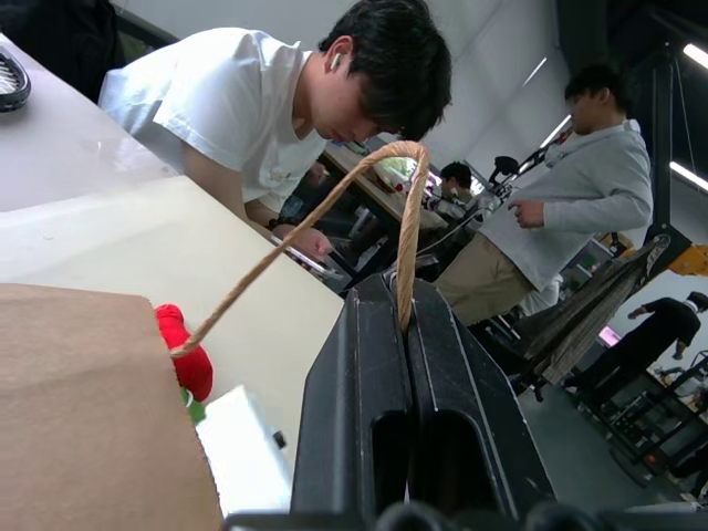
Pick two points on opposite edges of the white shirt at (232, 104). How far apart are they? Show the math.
Real size ≈ 39.0 cm
Edges: (138, 60), (323, 146)
Apparent size = √((323 − 138)² + (146 − 60)²) = 204 px
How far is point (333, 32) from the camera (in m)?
0.730
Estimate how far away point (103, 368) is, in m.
0.129
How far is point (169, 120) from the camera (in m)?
0.655
